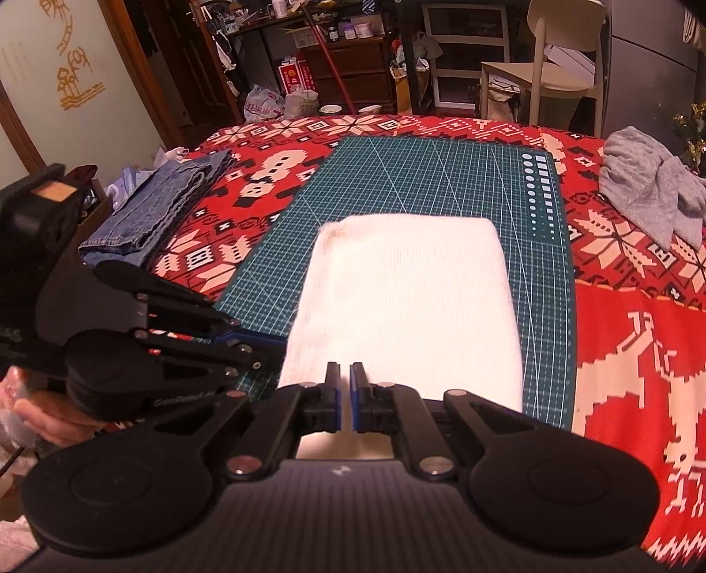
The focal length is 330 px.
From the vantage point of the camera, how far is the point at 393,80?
1464 mm

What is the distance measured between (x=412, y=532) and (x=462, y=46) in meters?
1.966

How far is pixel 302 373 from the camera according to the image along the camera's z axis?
0.167 metres

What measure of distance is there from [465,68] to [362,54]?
57.6 cm

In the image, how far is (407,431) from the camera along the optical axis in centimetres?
6.9

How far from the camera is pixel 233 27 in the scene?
151.7cm

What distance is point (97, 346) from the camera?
117 mm

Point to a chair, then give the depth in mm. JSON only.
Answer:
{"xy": [552, 66], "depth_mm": 834}

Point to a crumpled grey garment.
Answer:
[649, 194]

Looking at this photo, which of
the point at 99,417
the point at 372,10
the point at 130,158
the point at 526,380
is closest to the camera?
the point at 99,417

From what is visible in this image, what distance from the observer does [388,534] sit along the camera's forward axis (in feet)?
0.129

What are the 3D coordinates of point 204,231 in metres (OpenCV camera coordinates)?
(-0.169, -0.073, 0.379)

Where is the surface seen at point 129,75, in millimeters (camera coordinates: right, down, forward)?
(-1114, -1141, 1186)

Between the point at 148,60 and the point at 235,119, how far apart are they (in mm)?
1394

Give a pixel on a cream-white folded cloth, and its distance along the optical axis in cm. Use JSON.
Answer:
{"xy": [406, 304], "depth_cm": 18.2}

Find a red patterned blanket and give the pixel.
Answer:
(627, 353)

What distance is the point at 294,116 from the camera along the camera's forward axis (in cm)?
176.3

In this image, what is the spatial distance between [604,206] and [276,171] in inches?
16.60

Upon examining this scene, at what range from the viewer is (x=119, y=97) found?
1.185 meters

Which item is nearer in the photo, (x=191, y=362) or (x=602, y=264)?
(x=191, y=362)

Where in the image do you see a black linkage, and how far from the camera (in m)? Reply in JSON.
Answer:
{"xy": [265, 348], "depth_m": 0.204}

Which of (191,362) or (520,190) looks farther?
(520,190)

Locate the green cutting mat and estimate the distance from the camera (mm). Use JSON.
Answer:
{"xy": [441, 176], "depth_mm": 345}
